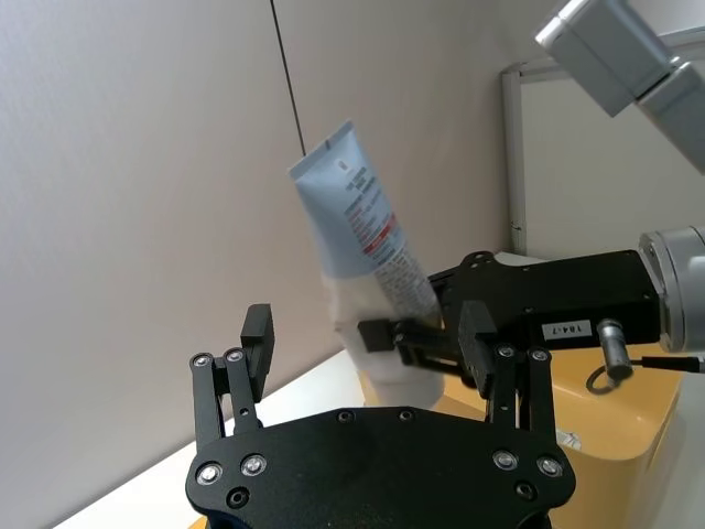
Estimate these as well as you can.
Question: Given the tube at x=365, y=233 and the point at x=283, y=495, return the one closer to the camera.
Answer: That's the point at x=283, y=495.

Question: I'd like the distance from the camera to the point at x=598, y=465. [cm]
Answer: Estimated at 29.5 centimeters.

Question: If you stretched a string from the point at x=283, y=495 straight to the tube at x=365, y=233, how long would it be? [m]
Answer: Looks like 0.116 meters.

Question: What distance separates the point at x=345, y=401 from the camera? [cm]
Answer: I'd estimate 58.3 centimeters.

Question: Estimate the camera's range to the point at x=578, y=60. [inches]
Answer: The camera is 6.4 inches from the point at x=578, y=60.

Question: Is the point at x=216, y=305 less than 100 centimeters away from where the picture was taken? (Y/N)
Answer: Y

